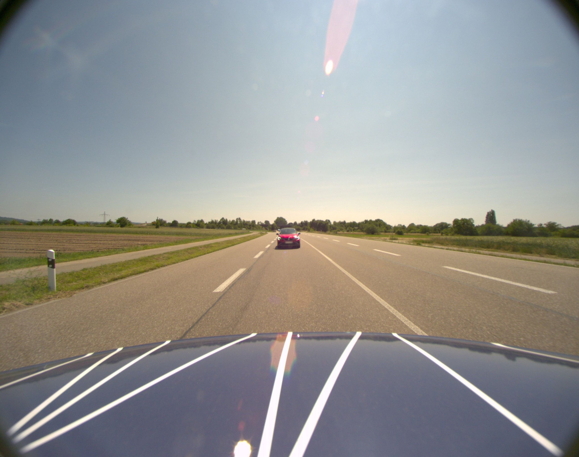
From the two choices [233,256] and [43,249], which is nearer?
[233,256]

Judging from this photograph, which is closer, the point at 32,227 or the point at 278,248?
the point at 278,248

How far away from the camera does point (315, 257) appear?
11.3 metres

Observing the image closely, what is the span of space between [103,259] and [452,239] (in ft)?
112

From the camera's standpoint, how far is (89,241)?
27251 mm

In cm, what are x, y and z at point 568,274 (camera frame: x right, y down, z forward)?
(890, 138, 650)

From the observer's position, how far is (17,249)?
1880cm

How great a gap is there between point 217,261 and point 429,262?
10.2 meters

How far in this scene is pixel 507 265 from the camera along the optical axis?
313 inches

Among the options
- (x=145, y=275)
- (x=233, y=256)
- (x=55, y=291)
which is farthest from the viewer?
(x=233, y=256)

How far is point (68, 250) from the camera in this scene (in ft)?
61.4

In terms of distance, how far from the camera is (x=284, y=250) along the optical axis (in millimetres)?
15665

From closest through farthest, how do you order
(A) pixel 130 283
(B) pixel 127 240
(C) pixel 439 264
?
(A) pixel 130 283 → (C) pixel 439 264 → (B) pixel 127 240

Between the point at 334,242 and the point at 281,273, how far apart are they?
14.4 metres

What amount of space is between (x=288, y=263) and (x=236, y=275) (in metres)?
2.98

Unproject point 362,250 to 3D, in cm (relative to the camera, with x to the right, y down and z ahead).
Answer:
(485, 135, 1374)

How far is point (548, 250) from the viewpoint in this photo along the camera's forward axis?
49.9ft

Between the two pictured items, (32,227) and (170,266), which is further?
(32,227)

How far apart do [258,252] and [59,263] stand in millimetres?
10534

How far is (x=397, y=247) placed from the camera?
50.6 feet

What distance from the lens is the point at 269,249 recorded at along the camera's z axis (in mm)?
16455

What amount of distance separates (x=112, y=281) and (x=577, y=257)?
25610 mm

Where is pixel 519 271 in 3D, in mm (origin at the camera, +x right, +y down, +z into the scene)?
(7642, 1373, 6798)
